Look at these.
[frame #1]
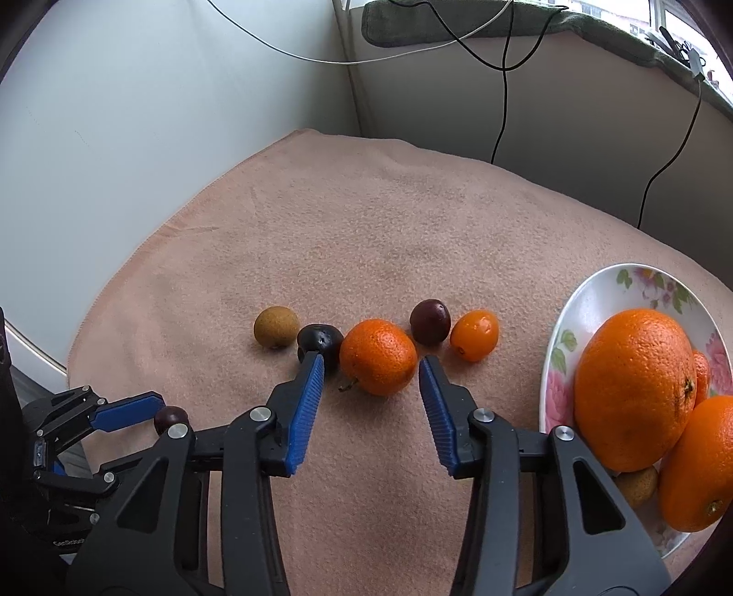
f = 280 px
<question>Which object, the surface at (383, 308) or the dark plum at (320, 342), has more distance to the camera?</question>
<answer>The surface at (383, 308).</answer>
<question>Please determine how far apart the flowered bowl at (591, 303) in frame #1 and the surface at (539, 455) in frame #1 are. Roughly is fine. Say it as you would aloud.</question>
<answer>Ten centimetres.</answer>
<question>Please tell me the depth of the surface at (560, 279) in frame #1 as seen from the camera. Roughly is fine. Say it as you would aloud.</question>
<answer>Fifteen centimetres.</answer>
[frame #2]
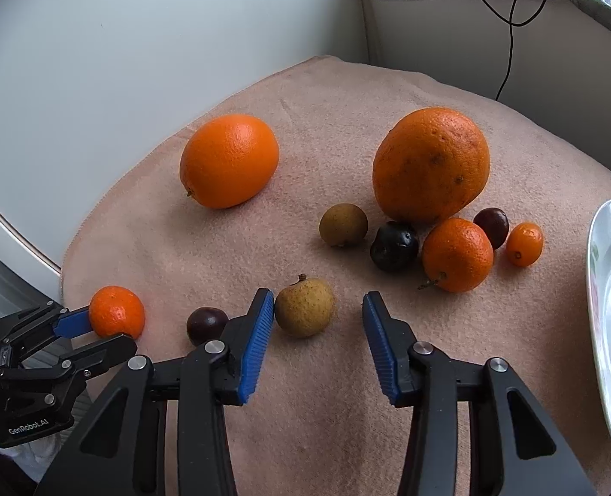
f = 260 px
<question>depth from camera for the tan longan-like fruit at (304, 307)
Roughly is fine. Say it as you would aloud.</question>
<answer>Eleven centimetres.</answer>
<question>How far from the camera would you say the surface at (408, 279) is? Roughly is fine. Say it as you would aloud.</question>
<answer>Thirteen centimetres.</answer>
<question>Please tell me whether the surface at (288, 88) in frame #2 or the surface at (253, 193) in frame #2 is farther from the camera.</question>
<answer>The surface at (288, 88) in frame #2.</answer>
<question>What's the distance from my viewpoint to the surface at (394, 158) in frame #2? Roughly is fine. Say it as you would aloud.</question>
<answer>Eleven centimetres.</answer>
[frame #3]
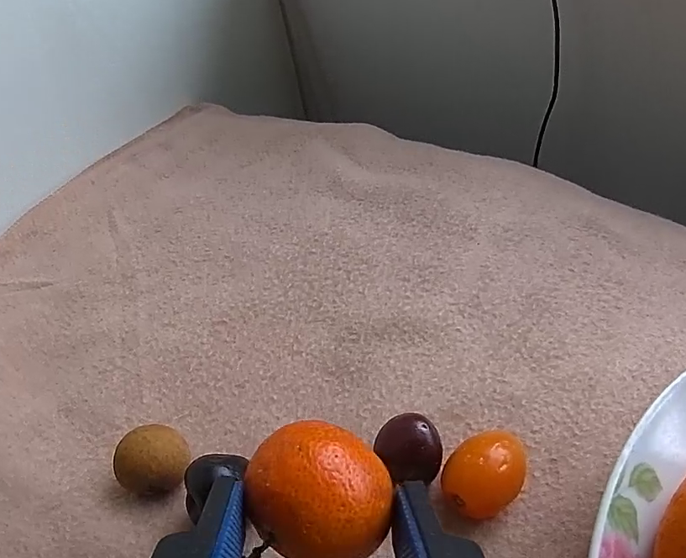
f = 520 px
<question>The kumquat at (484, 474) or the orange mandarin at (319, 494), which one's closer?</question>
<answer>The orange mandarin.</answer>
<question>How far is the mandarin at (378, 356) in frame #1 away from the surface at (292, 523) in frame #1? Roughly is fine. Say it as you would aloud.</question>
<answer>Ten centimetres.</answer>
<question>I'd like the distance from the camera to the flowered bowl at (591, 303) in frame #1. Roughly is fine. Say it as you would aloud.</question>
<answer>Twelve centimetres.</answer>
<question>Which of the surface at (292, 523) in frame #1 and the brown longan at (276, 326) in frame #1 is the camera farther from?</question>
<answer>The brown longan at (276, 326) in frame #1.</answer>
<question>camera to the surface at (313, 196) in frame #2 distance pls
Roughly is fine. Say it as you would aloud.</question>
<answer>Eighteen centimetres.</answer>
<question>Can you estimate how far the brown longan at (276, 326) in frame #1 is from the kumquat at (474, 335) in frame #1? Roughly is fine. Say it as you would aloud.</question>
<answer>Eleven centimetres.</answer>
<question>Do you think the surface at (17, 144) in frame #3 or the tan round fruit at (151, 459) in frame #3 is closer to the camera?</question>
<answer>The tan round fruit at (151, 459) in frame #3.</answer>
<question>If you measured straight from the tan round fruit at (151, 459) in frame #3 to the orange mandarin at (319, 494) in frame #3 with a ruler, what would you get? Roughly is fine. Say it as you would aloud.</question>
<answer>Eight centimetres.</answer>
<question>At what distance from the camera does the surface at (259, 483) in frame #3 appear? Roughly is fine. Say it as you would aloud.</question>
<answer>Eleven centimetres.</answer>
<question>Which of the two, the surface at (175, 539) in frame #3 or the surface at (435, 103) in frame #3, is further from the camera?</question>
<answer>The surface at (435, 103) in frame #3.</answer>
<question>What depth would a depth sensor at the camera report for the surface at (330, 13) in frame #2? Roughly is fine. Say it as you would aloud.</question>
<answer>Twenty-nine centimetres.</answer>
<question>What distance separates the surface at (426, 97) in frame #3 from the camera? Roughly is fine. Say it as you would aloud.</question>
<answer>Forty-four centimetres.</answer>
